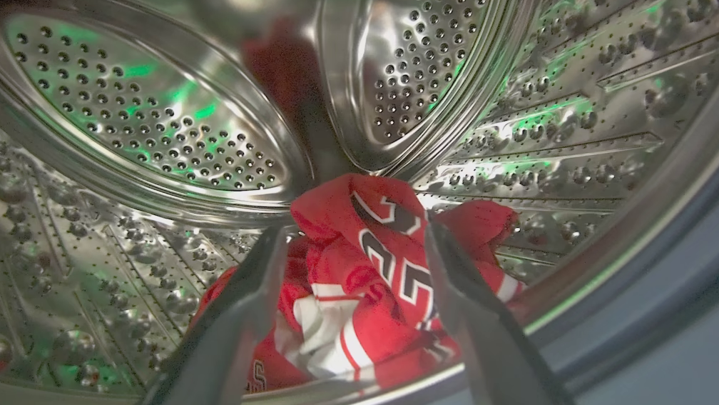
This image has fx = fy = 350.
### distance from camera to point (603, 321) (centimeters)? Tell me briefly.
The estimated depth of point (603, 321) from the camera is 14.9 centimeters.

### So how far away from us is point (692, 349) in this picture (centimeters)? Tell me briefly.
The camera is separated from point (692, 349) by 11.7 centimeters.

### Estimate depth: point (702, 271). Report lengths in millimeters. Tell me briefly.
From where the picture was taken, point (702, 271) is about 123 millimeters away.

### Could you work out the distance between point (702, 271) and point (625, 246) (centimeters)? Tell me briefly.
The distance separating point (702, 271) and point (625, 246) is roughly 3.4 centimeters.

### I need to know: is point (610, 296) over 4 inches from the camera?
yes

